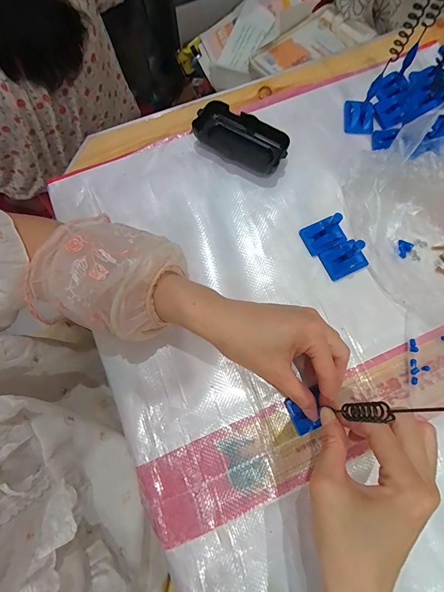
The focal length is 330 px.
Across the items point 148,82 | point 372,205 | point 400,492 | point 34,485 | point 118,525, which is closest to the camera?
point 400,492

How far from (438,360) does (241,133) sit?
33.3cm

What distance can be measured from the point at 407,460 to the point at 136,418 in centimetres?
22.9

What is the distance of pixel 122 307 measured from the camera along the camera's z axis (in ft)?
0.89

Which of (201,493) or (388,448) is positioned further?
(201,493)

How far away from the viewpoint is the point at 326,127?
405 mm

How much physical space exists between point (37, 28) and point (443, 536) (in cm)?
79.0

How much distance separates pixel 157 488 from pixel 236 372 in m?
0.13

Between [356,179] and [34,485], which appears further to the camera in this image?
[356,179]

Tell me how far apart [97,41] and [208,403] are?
669mm

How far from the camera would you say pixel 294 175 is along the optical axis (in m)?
0.39

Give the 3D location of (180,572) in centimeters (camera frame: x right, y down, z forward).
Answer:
(-3.6, 24.3, 28.6)

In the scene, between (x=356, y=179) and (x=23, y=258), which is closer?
(x=23, y=258)

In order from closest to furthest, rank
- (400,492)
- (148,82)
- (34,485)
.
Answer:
(400,492) < (34,485) < (148,82)

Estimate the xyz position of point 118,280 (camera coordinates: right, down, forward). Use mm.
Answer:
(-85, -12, 267)

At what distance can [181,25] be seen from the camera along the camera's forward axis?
1.00 meters

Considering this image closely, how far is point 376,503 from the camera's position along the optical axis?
0.20 meters

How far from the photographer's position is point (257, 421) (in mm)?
319

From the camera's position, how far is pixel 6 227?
0.940 ft

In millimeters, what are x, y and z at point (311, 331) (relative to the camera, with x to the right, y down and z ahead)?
(74, 29, 270)

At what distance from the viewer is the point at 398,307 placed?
35.0 cm

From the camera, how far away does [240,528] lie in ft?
0.96

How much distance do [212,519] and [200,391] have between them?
11.2cm
